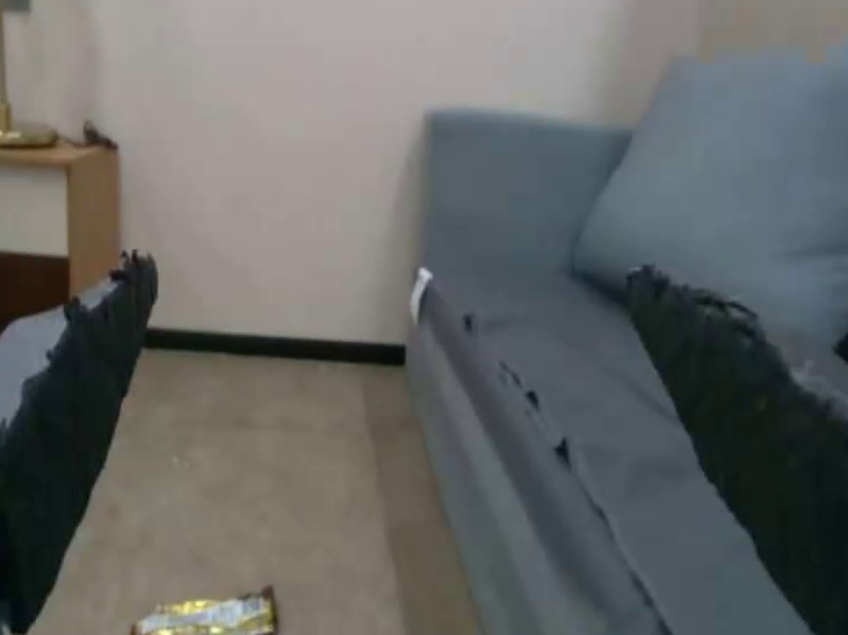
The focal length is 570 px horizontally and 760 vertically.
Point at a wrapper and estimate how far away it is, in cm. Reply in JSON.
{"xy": [203, 618], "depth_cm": 84.5}
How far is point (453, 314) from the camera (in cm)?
104.9
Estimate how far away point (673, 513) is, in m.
0.56
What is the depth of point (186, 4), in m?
1.49
